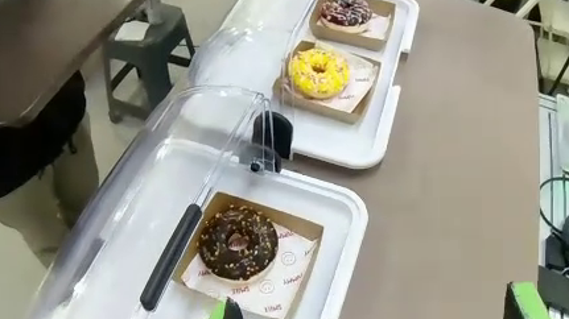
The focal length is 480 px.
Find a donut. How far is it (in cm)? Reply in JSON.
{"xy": [238, 240], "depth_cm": 54.9}
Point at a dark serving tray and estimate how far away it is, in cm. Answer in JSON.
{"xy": [27, 34], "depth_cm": 49.7}
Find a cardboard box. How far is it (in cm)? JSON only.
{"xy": [382, 8], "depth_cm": 89.2}
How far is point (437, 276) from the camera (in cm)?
58.4
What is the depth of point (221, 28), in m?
0.589
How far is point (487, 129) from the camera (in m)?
0.750
